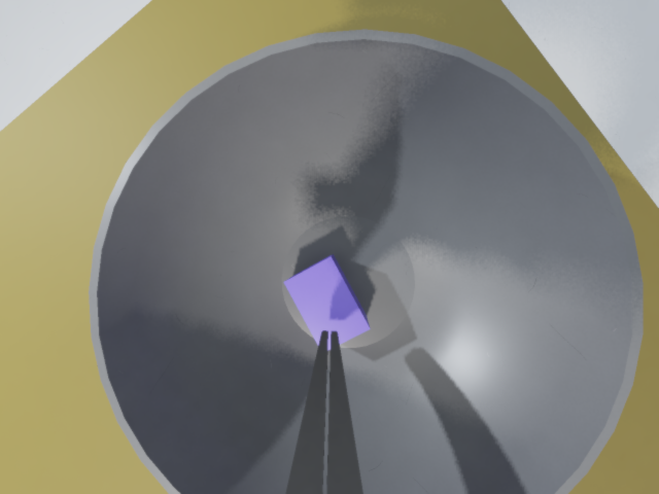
* **the spot at pixel (292, 140) vs the spot at pixel (271, 15) closest:** the spot at pixel (292, 140)
* **the block at (327, 301) depth (from camera):** 4.9 inches
* **the spot at pixel (51, 241) camera range:** 6.3 inches
